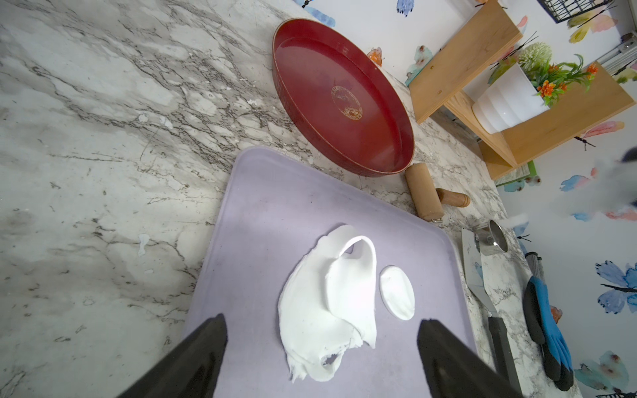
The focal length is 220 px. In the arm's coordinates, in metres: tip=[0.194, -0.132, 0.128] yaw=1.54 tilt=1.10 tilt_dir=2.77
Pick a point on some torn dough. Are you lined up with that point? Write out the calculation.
Torn dough: at (310, 328)
Spot straight below the gripper: (242, 335)
Gap right in the image ≈ 0.063 m
Gap up in the image ≈ 0.007 m
Image right, in the arm's axes = (cos(yaw), sin(yaw)) = (cos(1.54), sin(1.54)) = (0.031, 1.000)
Image up, in the arm's axes = (-sin(yaw), cos(yaw)) = (-1.000, 0.031)
Move = gap right * image right + gap up * image up = 0.063 * (0.031, 1.000) + 0.007 * (-1.000, 0.031) = (-0.005, 0.063) m
New position = tip + move = (0.194, -0.132) + (-0.005, 0.063) = (0.189, -0.069) m
Distance to move = sqrt((-0.005)^2 + 0.063^2) = 0.063 m
Lined up (within 0.02 m)? 0.063 >= 0.02, so no
